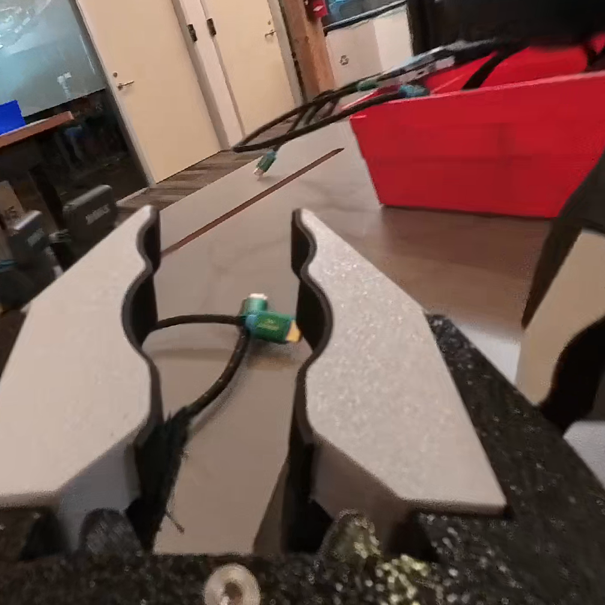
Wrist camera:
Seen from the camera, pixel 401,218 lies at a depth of 458 mm.
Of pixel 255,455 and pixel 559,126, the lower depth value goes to pixel 255,455.
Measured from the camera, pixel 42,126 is 1472 mm away.
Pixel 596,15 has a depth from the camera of 106 mm.
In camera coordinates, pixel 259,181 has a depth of 692 mm.
